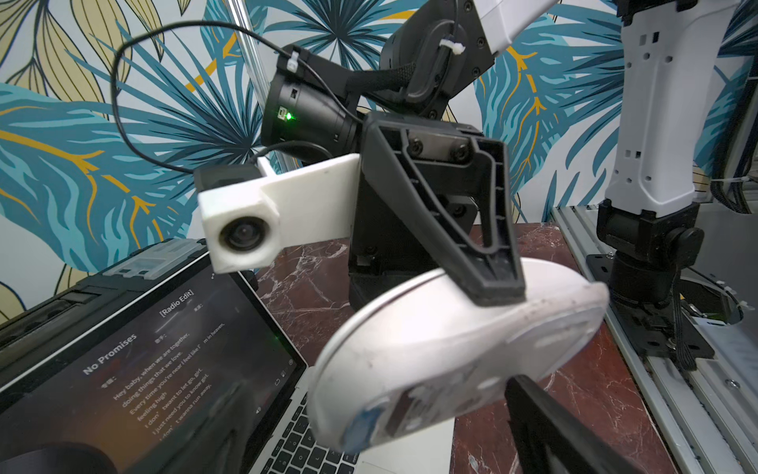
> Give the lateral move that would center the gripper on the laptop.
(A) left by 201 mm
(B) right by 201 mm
A
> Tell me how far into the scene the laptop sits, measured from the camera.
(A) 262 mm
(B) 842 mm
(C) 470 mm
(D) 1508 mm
A
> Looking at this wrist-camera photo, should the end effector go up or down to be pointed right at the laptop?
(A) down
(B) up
A
